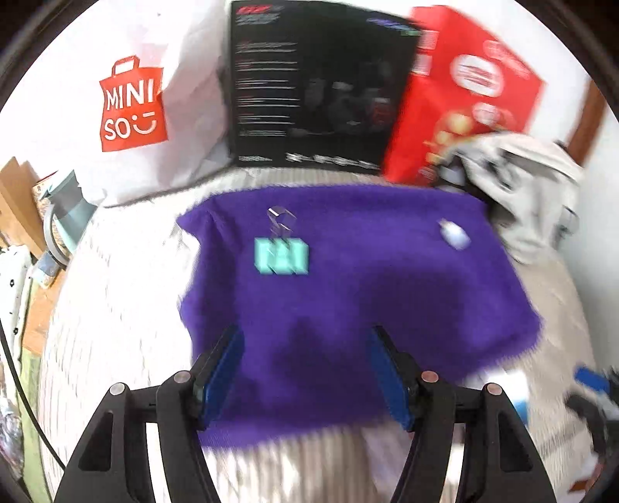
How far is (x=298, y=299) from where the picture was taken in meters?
0.199

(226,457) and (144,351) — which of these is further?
(144,351)

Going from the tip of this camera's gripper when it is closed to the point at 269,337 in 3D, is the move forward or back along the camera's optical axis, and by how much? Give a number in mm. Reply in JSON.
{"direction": "forward", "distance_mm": 49}

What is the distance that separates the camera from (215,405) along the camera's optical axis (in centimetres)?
6.9

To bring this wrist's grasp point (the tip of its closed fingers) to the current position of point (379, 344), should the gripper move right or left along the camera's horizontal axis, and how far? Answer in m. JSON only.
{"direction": "right", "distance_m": 0.032}

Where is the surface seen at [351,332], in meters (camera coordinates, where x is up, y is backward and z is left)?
(-0.053, -0.186, -0.037)

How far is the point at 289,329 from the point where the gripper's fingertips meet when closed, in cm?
5.7

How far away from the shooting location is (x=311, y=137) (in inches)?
10.62

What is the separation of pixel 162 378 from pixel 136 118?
241mm

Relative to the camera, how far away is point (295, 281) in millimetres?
208

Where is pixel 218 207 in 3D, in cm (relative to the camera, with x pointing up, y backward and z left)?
(5.8, -21.1, 8.4)

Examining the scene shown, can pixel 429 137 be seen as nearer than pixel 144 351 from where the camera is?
No

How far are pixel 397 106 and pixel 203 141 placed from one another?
0.241 metres

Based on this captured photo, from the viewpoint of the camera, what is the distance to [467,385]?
0.541 ft

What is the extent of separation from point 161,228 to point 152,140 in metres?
0.103

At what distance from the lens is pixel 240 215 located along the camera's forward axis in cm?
22.2

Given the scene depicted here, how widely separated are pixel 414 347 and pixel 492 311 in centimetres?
12.0

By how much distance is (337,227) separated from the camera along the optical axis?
0.808ft

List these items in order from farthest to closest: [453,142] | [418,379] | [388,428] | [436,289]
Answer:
[453,142]
[436,289]
[388,428]
[418,379]

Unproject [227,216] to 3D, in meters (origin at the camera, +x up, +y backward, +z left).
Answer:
(0.050, -0.216, 0.075)

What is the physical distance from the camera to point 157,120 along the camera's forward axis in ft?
0.541

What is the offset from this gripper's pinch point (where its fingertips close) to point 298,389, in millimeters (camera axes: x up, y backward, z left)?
(-54, -29, 5)

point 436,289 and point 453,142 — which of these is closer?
point 436,289

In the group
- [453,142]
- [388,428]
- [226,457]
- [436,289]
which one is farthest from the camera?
[453,142]

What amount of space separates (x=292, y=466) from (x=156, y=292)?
19.2 cm

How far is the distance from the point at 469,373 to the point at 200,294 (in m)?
0.241

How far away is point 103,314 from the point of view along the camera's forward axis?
0.174m
